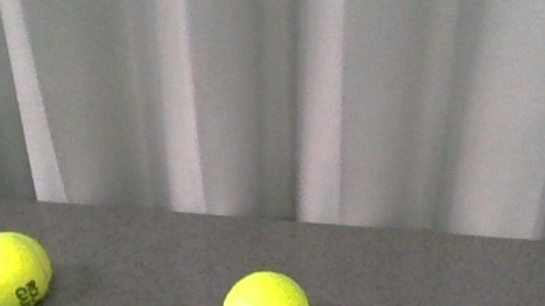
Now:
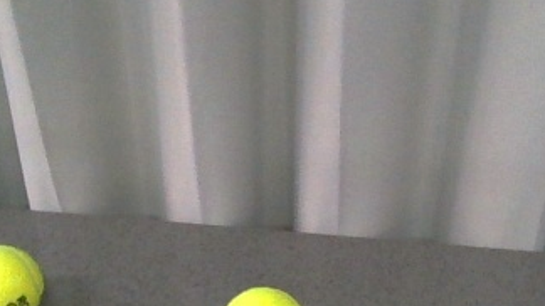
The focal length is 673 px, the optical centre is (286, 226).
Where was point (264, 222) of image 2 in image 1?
[267, 212]
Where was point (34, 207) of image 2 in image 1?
[41, 198]
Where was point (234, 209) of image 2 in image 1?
[237, 199]
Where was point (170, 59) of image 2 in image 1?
[175, 52]
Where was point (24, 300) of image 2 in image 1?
[33, 284]
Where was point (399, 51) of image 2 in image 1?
[398, 43]
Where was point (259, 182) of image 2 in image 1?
[262, 173]
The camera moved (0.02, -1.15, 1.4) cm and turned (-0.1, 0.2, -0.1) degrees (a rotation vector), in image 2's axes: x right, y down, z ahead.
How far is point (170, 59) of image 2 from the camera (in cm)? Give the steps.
Same point in image 1: (175, 52)
Lens distortion: small
Corrected for the turn = (175, 52) rotated by (0.1, -0.2, 0.1) degrees = (173, 50)
Disparity in y = 50 − 59 = -9 px, too small to triangulate
Estimated depth ≈ 62.1 cm
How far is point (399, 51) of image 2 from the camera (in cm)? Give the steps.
Same point in image 1: (398, 43)
Lens distortion: small
Corrected for the turn = (398, 43) rotated by (0.1, -0.2, 0.1) degrees = (396, 42)
Disparity in y = 42 − 51 = -9 px, too small to triangulate
Estimated depth ≈ 60.7 cm
